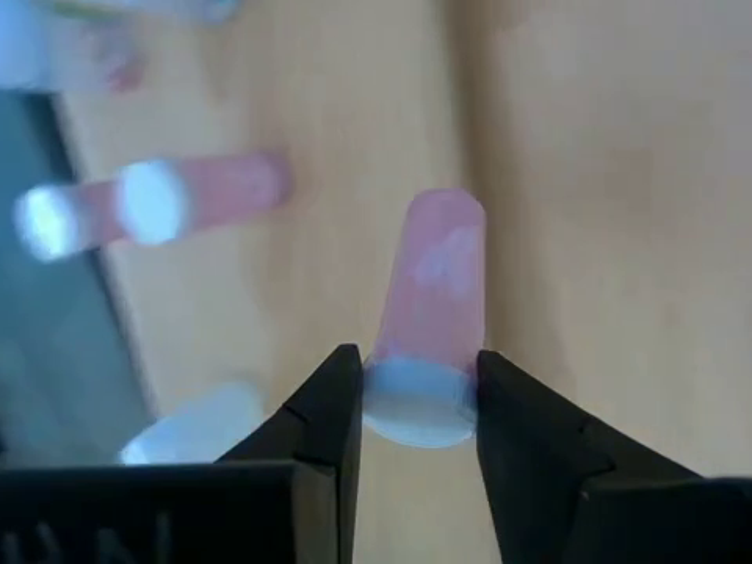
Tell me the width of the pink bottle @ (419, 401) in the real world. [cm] 2.1 centimeters.
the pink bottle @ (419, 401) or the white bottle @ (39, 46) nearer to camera The pink bottle.
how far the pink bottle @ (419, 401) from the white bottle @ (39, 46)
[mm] 196 millimeters.
